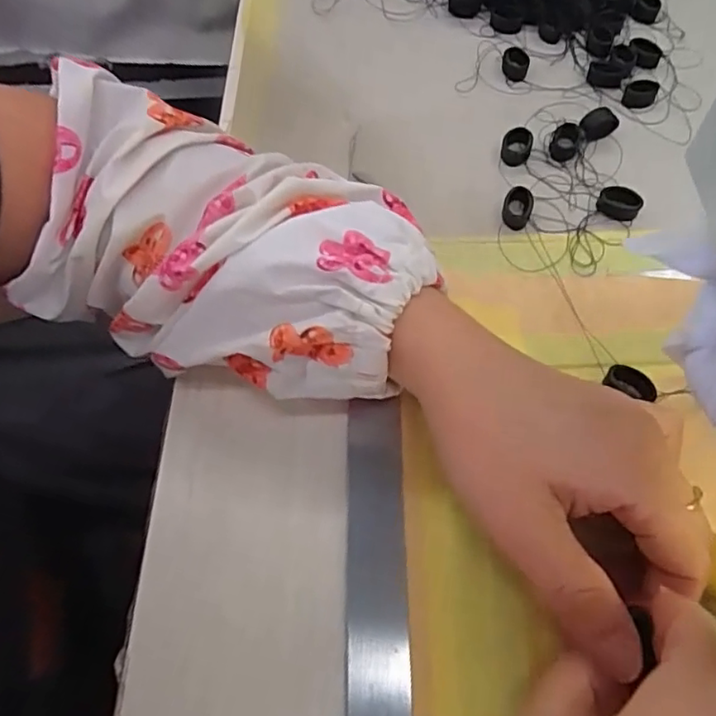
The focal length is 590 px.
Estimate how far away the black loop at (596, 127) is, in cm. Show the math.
Edges: (581, 132), (617, 116)
Actual size: about 2.2 cm
Apparent size = sqrt((617 - 581)^2 + (132 - 116)^2) = 39 px
Depth = focal length * actual size / apparent size = 590 * 2.2 / 39 = 33.3 cm
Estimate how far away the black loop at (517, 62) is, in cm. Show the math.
Edges: (515, 46), (515, 83)
Actual size: about 2.2 cm
Apparent size = 83 - 46 = 37 px
Depth = focal length * actual size / apparent size = 590 * 2.2 / 37 = 35.1 cm
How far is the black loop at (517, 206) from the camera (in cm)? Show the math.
Edges: (517, 185), (517, 231)
Actual size: about 2.3 cm
Apparent size = 231 - 185 = 46 px
Depth = focal length * actual size / apparent size = 590 * 2.3 / 46 = 29.5 cm
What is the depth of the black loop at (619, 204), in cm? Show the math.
Edges: (599, 194), (638, 213)
Actual size: about 2.2 cm
Apparent size = sqrt((638 - 599)^2 + (213 - 194)^2) = 43 px
Depth = focal length * actual size / apparent size = 590 * 2.2 / 43 = 30.2 cm
